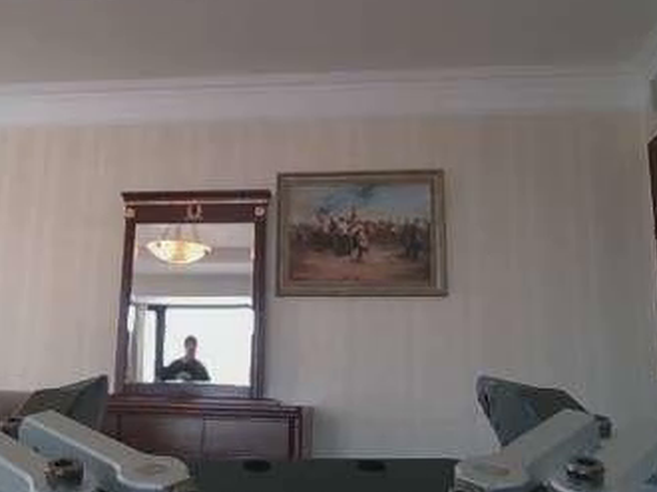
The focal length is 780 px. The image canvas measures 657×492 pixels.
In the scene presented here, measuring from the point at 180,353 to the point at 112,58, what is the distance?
1436 millimetres

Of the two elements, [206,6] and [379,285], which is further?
[379,285]

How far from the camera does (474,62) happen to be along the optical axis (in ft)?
12.206

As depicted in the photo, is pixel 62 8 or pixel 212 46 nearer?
pixel 62 8

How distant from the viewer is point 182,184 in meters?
3.817

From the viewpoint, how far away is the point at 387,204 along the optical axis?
146.89 inches

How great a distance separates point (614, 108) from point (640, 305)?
927 millimetres

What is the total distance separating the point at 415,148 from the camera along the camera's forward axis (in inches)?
148.89

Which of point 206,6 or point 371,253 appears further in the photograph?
point 371,253

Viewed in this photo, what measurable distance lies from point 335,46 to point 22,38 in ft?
4.678

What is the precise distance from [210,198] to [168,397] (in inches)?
37.57

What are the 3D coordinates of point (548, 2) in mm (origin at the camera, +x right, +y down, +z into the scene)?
(881, -984, 3187)

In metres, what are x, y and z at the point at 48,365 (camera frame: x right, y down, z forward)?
(-1.355, 0.579, 3.682)

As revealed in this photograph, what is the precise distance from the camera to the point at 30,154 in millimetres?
3890

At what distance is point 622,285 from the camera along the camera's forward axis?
360.5 cm

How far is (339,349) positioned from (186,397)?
0.735m

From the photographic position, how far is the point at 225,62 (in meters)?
3.675

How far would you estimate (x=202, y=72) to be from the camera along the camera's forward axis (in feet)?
12.467

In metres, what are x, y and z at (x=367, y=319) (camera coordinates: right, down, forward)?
(0.170, 0.337, 3.641)

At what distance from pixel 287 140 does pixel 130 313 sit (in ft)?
3.723

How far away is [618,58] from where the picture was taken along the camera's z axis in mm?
3695
